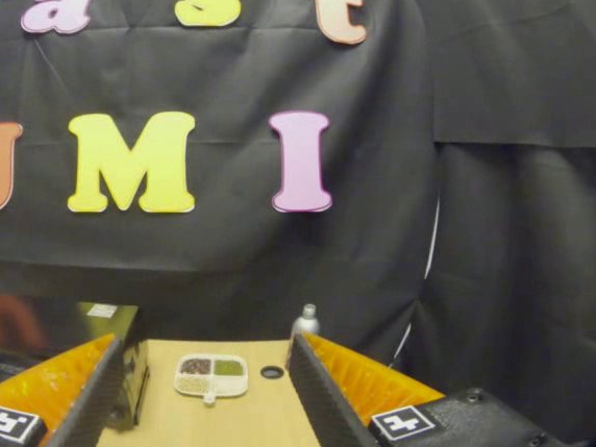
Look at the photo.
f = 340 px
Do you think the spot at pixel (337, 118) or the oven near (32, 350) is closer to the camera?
oven near (32, 350)

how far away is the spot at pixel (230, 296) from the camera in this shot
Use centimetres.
92.7

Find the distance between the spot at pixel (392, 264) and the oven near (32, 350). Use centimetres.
96.4

